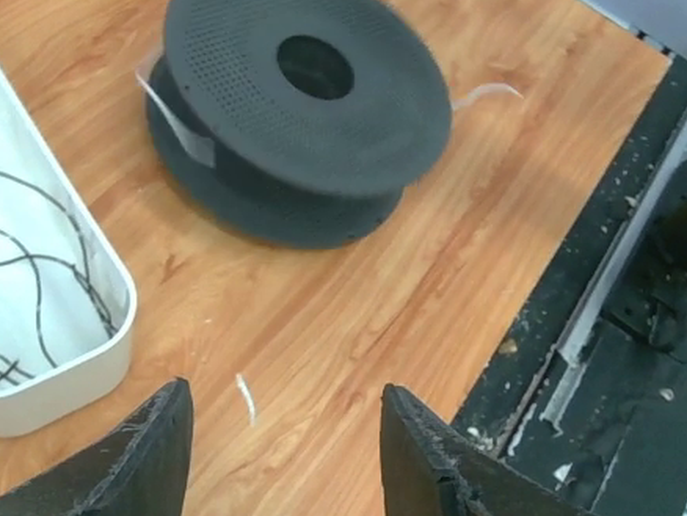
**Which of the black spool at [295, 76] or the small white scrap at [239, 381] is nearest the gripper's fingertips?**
The small white scrap

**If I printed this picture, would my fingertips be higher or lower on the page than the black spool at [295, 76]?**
Lower

